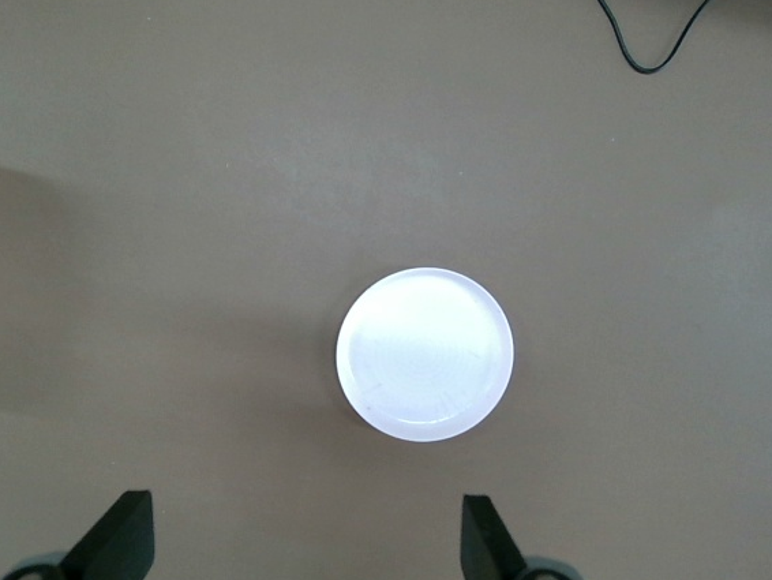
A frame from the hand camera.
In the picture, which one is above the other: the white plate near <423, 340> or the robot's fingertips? In the picture, the white plate near <423, 340> is above the robot's fingertips.
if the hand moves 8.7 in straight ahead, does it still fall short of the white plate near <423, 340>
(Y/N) Y.
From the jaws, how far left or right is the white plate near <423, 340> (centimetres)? Should be 9.5 cm right.
